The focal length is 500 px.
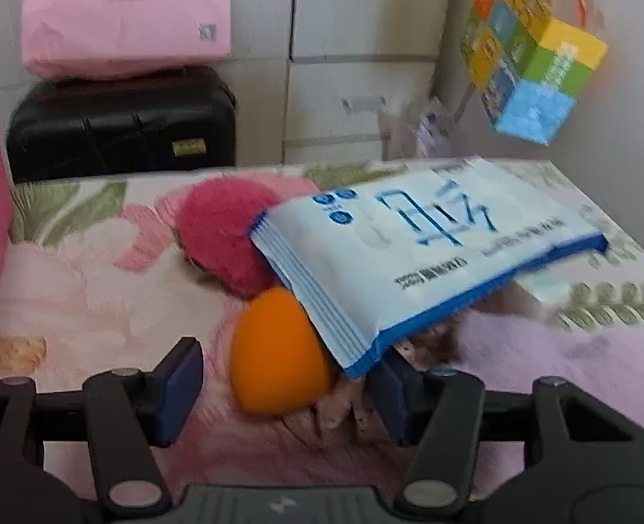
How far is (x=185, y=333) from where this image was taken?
19.7cm

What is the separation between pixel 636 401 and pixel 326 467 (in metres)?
0.15

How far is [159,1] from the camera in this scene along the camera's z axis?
0.62 meters

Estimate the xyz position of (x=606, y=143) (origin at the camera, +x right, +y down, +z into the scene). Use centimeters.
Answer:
(41.6, -16.2, 62.7)

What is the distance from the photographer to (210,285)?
0.724ft

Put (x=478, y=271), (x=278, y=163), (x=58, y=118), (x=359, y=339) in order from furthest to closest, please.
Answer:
(x=278, y=163)
(x=58, y=118)
(x=478, y=271)
(x=359, y=339)

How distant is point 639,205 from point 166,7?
0.72 m

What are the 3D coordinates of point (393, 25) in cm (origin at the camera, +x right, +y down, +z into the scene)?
(15.3, -47.6, 93.1)

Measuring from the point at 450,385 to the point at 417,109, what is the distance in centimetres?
104.7

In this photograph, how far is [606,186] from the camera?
2.105 feet

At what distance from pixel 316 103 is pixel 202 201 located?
0.84m

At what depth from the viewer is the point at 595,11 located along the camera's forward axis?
1.832 feet

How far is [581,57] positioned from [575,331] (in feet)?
1.72

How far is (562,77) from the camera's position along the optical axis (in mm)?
607

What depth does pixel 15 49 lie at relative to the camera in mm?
685

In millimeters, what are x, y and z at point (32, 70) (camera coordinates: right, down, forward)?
(-421, -278, 606)

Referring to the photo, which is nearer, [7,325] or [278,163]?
[7,325]

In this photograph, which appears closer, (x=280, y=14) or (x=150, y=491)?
(x=150, y=491)

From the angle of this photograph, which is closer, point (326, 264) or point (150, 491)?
point (150, 491)

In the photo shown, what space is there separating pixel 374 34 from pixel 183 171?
0.50m

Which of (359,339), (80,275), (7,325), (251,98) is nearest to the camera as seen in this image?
(359,339)

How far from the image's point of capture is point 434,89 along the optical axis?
106.8 centimetres

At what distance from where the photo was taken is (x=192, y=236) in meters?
0.20
